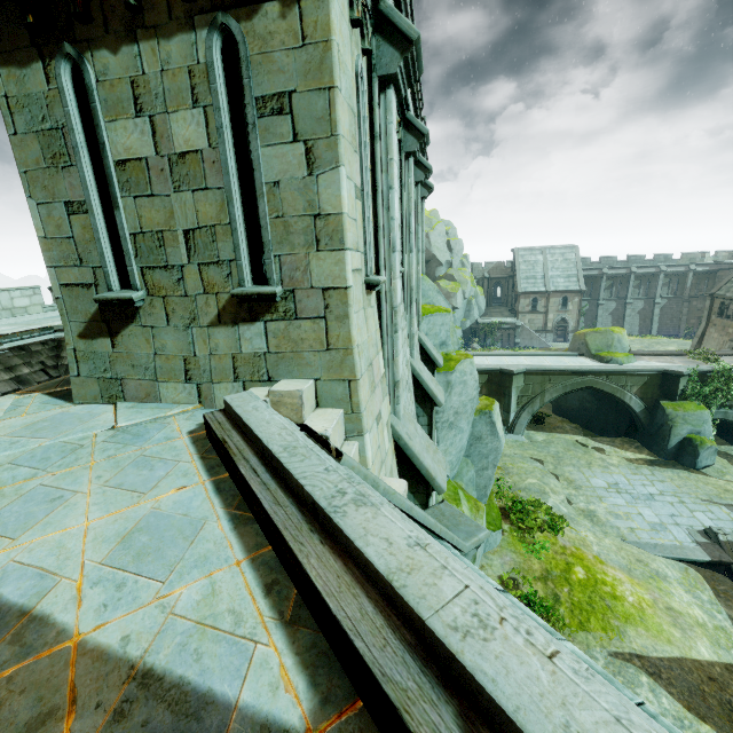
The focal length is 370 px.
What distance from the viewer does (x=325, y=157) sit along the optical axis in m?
3.25

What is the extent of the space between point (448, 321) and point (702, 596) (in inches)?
547

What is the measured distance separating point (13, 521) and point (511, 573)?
14646 mm

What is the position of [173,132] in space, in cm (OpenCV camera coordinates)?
(-181, -219, 343)

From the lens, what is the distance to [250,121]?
3.25m

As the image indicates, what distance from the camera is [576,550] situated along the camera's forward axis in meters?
14.2

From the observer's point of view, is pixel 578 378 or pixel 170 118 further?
pixel 578 378

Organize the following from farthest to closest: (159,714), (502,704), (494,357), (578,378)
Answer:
(494,357)
(578,378)
(159,714)
(502,704)

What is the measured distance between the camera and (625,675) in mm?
10172

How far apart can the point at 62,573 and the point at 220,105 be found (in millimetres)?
3679

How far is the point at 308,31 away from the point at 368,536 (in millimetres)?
3787

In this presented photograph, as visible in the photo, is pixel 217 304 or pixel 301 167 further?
pixel 217 304

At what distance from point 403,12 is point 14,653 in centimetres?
746

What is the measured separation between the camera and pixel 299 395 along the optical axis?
3.55 metres

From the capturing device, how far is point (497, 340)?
172ft

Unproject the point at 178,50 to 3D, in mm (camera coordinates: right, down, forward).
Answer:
(-1658, -2776, 3225)

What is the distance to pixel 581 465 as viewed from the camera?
21406 millimetres

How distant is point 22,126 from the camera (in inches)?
145

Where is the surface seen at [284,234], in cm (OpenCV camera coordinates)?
(-79, -127, 351)

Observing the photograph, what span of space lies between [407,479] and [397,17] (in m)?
5.85

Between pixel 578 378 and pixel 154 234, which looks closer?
pixel 154 234

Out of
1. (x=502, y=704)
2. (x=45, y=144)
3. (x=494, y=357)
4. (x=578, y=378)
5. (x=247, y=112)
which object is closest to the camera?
(x=502, y=704)

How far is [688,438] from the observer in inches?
823
